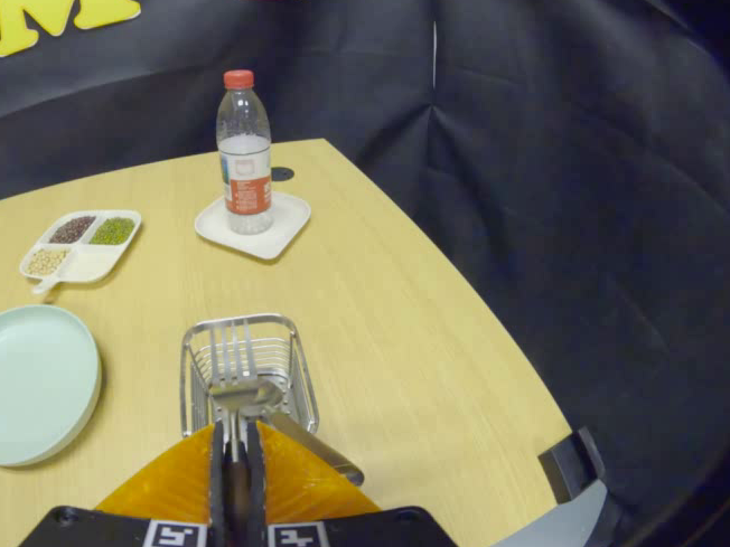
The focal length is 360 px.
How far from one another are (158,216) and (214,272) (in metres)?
0.18

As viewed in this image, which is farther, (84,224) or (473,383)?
(84,224)

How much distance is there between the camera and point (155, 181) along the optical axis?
0.55 meters

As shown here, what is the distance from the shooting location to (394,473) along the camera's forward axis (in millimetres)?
237

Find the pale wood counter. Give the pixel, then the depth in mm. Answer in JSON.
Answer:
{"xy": [419, 365], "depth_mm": 323}

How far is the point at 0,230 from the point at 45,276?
269 millimetres

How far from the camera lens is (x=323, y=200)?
528mm

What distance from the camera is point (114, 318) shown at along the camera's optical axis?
311 mm

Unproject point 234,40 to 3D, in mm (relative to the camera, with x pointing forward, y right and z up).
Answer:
(616, -240, 613)

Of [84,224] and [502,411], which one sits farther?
[84,224]

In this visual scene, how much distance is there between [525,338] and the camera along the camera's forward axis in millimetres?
875

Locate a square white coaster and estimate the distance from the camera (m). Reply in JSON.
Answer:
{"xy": [261, 244], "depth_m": 0.427}

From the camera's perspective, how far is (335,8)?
643 millimetres

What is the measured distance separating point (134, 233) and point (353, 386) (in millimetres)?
363

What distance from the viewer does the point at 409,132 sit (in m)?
0.93

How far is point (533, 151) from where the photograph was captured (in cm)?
69.2

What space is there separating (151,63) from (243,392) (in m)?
0.79

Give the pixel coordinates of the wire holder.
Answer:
(249, 370)

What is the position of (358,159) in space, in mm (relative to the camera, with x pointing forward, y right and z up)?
(948, -2, 354)

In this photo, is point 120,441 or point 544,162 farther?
point 544,162
